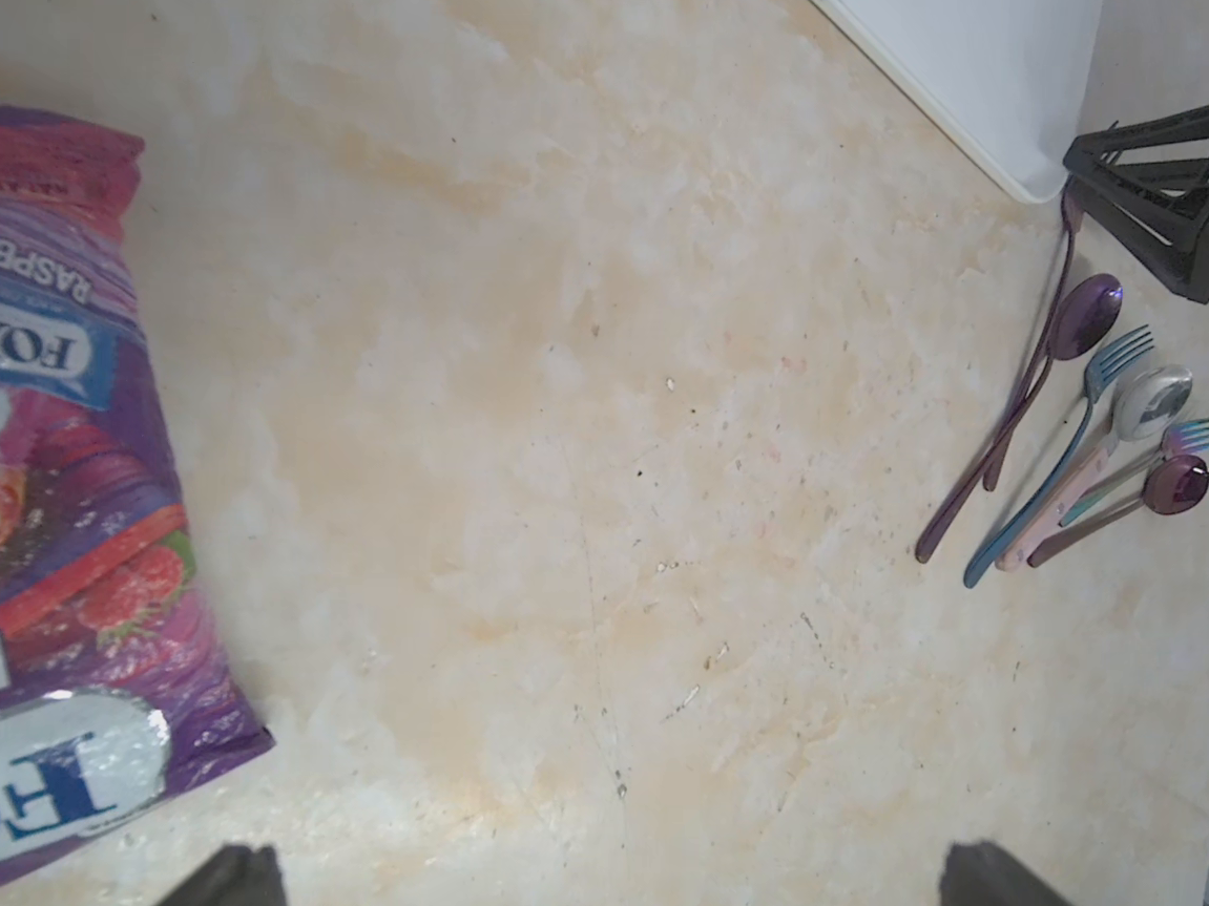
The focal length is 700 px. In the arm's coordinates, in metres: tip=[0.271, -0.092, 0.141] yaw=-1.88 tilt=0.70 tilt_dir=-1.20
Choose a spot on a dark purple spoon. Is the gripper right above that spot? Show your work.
Dark purple spoon: at (1085, 315)
Going straight down, the gripper lands at: (335, 626)
Gap right in the image ~ 0.413 m
Gap up in the image ~ 0.112 m
Image right, in the arm's axes = (cos(yaw), sin(yaw)) = (cos(-1.88), sin(-1.88)) = (-0.304, -0.953)
Image up, in the arm's axes = (-sin(yaw), cos(yaw)) = (0.953, -0.304)
Move = gap right * image right + gap up * image up = 0.413 * (-0.304, -0.953) + 0.112 * (0.953, -0.304) = (-0.019, -0.428) m
Target = tip + move = (0.271, -0.092) + (-0.019, -0.428) = (0.252, -0.520) m
Length of the move = sqrt((-0.019)**2 + (-0.428)**2) = 0.428 m
Lined up (within 0.02 m)? 0.428 >= 0.02, so no
